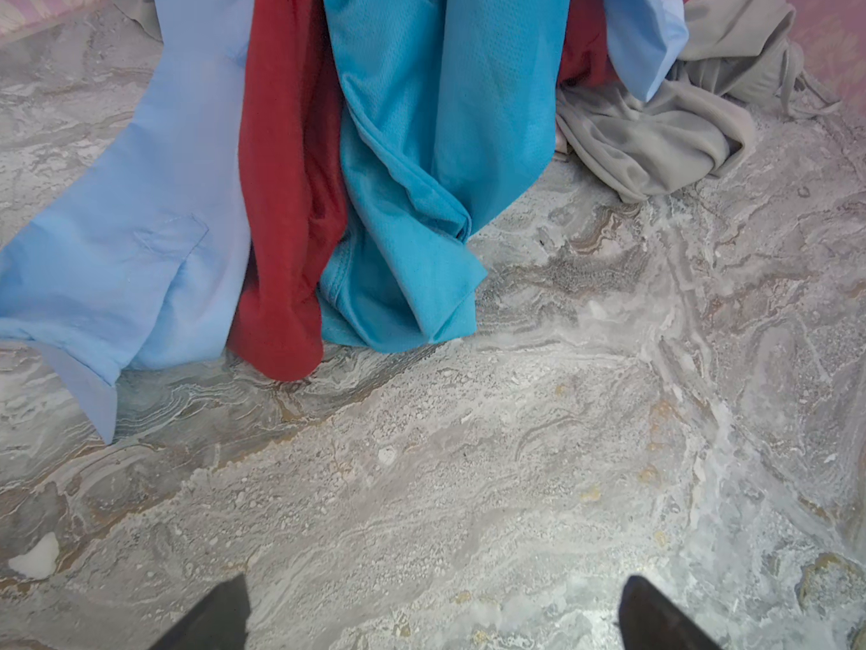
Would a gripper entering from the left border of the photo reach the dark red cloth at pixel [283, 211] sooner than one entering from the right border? yes
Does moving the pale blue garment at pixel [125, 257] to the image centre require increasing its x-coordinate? yes
